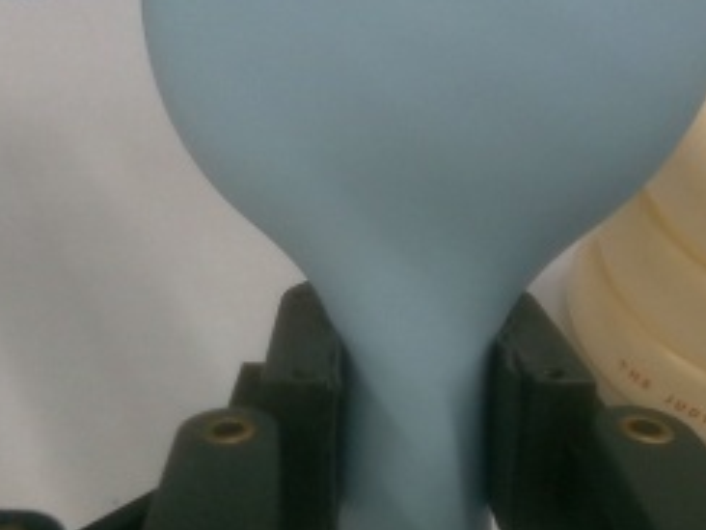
What distance is the spot at pixel [94, 456] from the camera at?
Answer:
0.194 m
What distance is the brush at [429, 99] from the camera at?
Answer:
0.061 m
What distance is the spot at pixel [131, 415] from the camera at?
Answer:
0.204 m
What distance is the spot at pixel [67, 343] from the camera at?
Answer:
0.221 m
What distance is the spot at pixel [10, 21] from the camera at?
Answer:
0.355 m
What distance is the spot at pixel [438, 288] from the camera at?
Answer:
0.072 m
